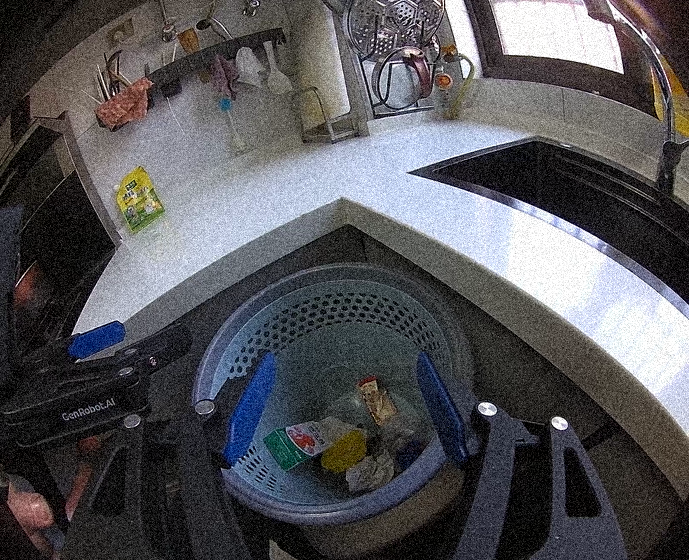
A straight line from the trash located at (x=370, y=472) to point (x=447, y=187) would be 15 inches long.
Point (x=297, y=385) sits 15 inches from the camera.
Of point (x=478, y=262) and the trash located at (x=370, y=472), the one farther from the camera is the trash located at (x=370, y=472).
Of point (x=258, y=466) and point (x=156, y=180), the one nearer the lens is point (x=258, y=466).
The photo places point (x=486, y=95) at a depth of 20 inches.
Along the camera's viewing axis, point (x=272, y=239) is 11 inches out.
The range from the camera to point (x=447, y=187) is 10 inches.
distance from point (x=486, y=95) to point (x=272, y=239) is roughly 28 inches
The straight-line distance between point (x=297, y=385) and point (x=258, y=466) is 7 inches.
